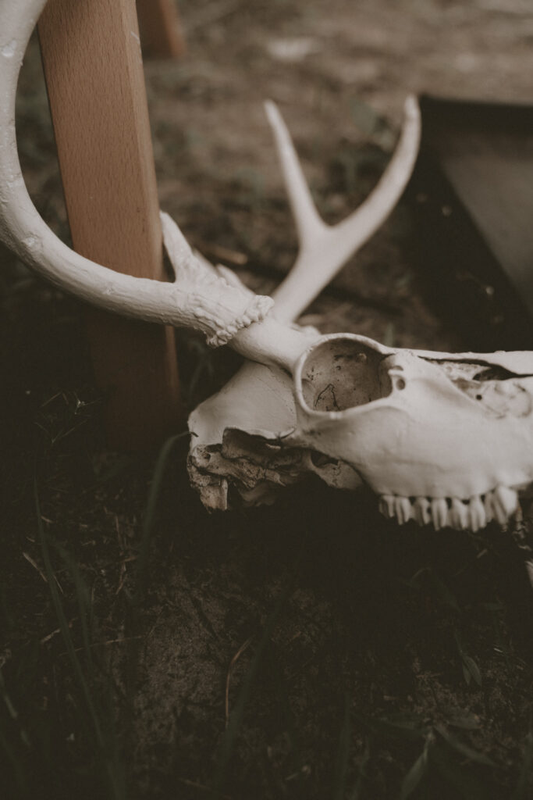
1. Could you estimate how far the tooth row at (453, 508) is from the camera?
36.4 cm
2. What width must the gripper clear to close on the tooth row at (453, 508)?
1.4 cm
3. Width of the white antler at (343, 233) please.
10.7 cm
